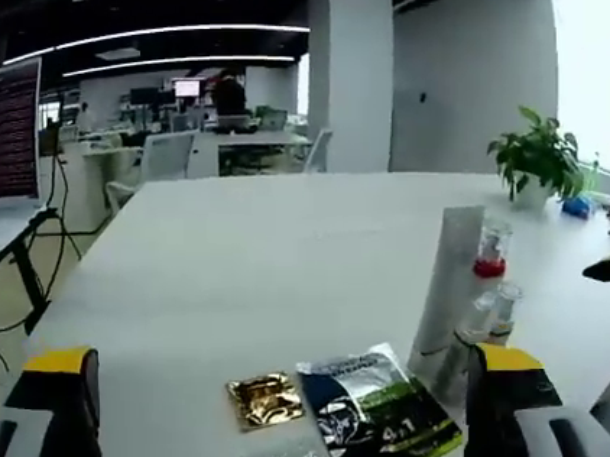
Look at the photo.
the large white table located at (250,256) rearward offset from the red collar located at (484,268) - 29cm
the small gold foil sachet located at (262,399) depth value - 26cm
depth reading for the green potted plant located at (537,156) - 80cm
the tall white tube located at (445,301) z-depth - 26cm
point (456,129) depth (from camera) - 295cm
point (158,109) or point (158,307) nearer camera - point (158,307)
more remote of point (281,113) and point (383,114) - point (281,113)
